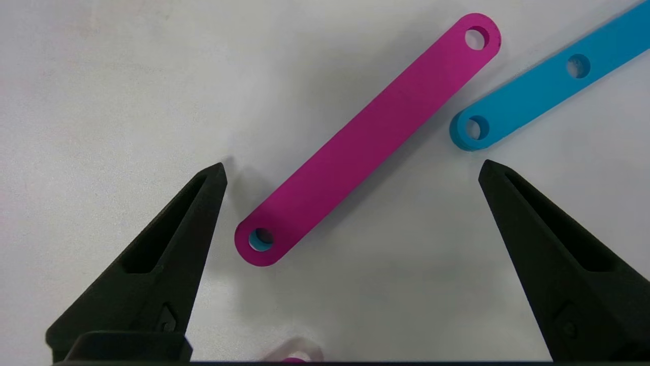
Is the pink plastic strip at (x=342, y=164)'s width under 0.8 cm? -> No.
In the real world, how long is the pink plastic strip at (x=342, y=164)? -> 13.2 cm.
how far is it the separate three-hole blue strip at (x=540, y=89) to the pink plastic strip at (x=342, y=164) -> 8.8 cm.
What depth does the camera see the pink plastic strip at (x=342, y=164) at? -> 12.6 cm.
